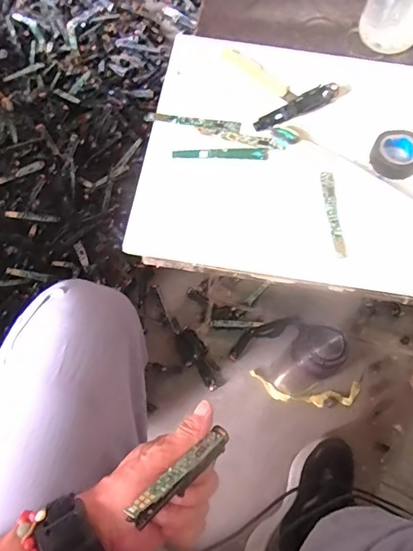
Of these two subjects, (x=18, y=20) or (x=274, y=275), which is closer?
(x=274, y=275)

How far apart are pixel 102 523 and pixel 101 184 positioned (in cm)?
69.4

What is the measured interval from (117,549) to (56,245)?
2.092 feet

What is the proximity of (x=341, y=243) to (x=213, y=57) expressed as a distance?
0.266m

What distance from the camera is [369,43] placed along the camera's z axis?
54.0 centimetres

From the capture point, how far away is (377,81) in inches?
20.18

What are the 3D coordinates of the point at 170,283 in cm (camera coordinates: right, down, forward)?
(-7.1, 1.6, 86.9)

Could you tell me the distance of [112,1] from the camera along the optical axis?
112.3 cm

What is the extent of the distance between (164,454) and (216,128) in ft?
1.065

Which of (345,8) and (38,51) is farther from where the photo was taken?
(38,51)

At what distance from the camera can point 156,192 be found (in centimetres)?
44.1

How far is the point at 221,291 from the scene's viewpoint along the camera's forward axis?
0.879 m

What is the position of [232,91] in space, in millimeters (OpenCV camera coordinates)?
(29, -206, 493)

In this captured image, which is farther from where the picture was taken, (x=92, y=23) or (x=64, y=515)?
(x=92, y=23)

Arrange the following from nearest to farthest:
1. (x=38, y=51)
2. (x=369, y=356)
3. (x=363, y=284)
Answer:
(x=363, y=284)
(x=369, y=356)
(x=38, y=51)

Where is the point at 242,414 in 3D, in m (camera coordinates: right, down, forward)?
(0.064, 0.249, 0.788)

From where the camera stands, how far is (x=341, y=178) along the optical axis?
45.4 cm

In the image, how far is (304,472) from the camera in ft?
2.315

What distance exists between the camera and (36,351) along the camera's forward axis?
1.307 ft

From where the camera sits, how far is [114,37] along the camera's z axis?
1074 mm

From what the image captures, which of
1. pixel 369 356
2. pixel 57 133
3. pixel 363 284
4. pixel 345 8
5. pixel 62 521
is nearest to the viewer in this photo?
pixel 62 521

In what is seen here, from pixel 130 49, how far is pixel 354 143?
77.5 centimetres

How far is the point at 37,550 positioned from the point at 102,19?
3.789 feet
